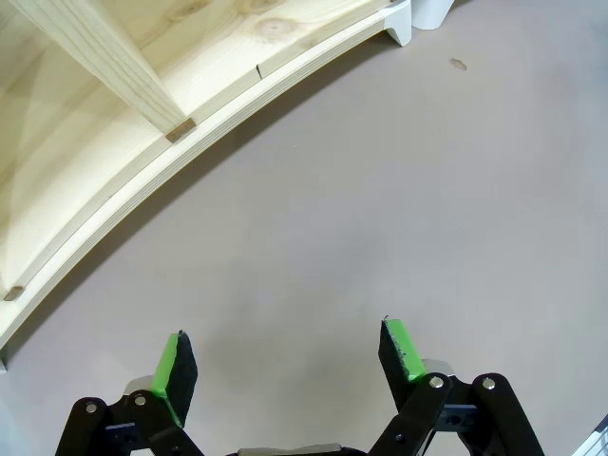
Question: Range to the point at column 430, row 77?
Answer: 252 mm

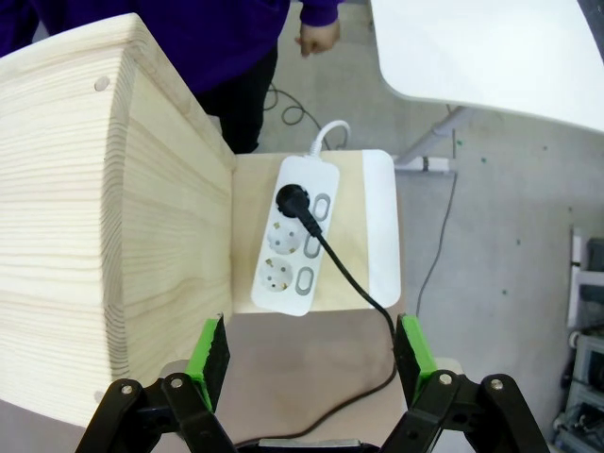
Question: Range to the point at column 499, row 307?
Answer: 1371 mm

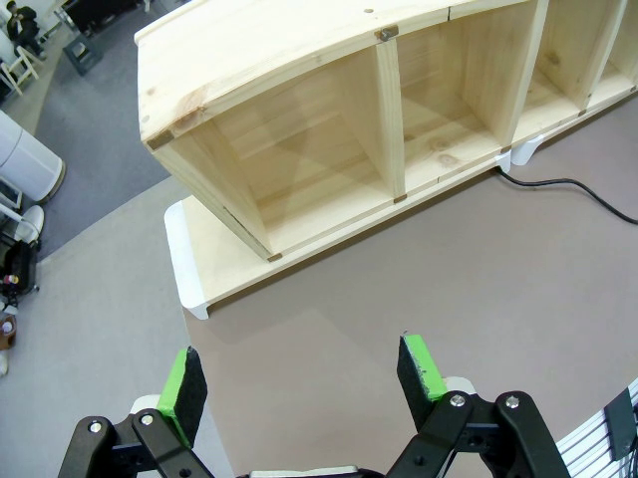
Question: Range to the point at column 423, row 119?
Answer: 517 mm

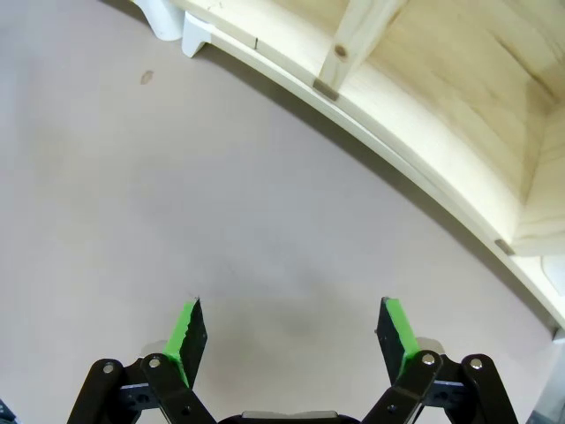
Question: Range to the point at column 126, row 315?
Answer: 229 mm

